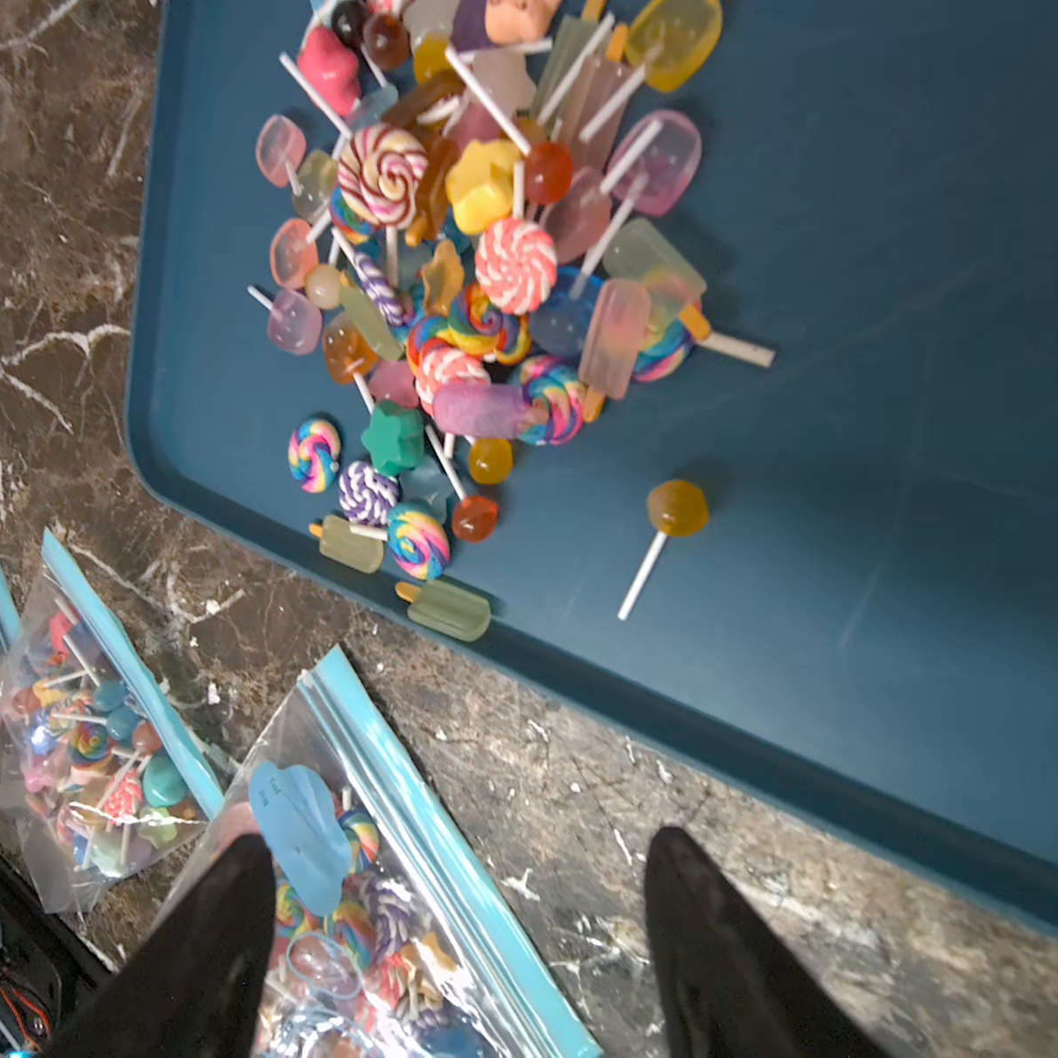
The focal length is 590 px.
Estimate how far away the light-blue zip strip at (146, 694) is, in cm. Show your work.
True span ≈ 15.5 cm
Opposite edges: (44, 534), (220, 809)
Span in the image = √((220 - 44)² + (809 - 534)²) = 326 px
Depth = focal length × true span / span in the image = 590 × 15.5 / 326 = 28.1 cm
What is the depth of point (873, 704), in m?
0.144
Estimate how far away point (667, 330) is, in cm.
15.2
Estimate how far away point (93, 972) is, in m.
0.353
